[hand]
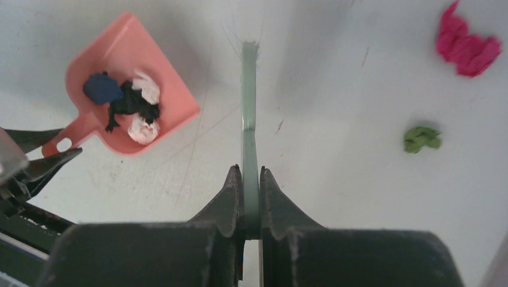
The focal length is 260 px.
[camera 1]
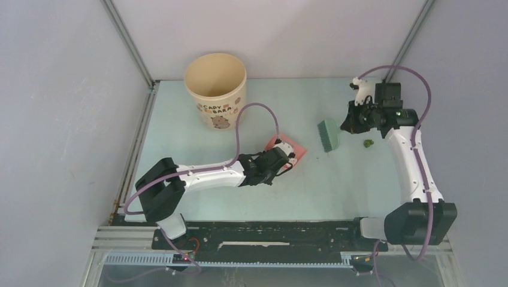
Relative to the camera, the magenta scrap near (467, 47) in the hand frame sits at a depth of 29.5 centimeters.
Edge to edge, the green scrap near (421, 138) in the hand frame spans 2.7 centimeters.
